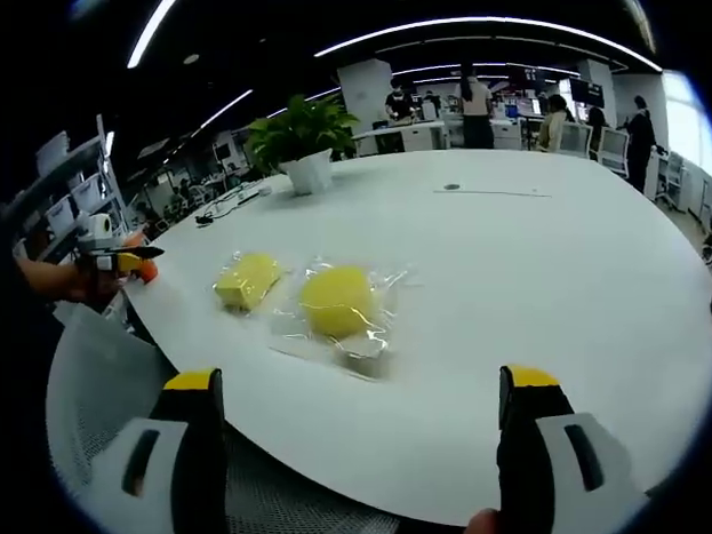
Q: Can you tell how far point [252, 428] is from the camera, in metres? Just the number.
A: 0.169
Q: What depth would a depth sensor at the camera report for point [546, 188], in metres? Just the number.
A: 0.454
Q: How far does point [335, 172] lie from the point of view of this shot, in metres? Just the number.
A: 1.073
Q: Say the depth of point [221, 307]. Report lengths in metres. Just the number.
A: 0.348
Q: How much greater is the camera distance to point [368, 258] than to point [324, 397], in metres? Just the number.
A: 0.173
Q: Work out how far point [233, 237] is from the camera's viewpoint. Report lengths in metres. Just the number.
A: 0.640
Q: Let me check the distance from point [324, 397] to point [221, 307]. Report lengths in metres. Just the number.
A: 0.255
